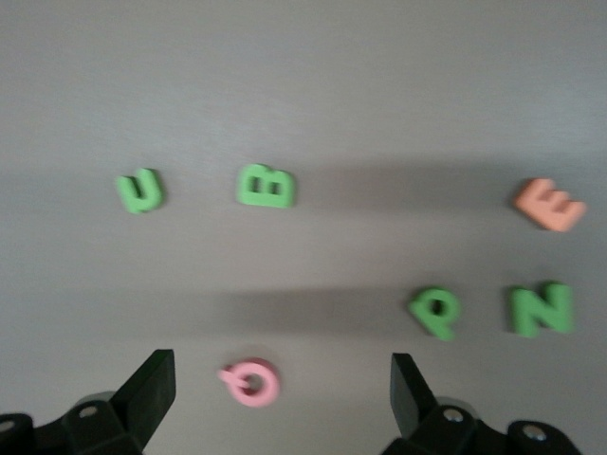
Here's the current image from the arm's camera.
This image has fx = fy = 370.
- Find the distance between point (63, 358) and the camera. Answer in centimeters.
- 25.8 cm
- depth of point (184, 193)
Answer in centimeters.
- 23.2 cm
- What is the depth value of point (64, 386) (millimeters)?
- 262 mm
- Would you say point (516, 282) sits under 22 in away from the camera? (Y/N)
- Y
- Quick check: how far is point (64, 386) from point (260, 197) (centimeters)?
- 20.1 cm
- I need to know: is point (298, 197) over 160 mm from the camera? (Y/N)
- Y
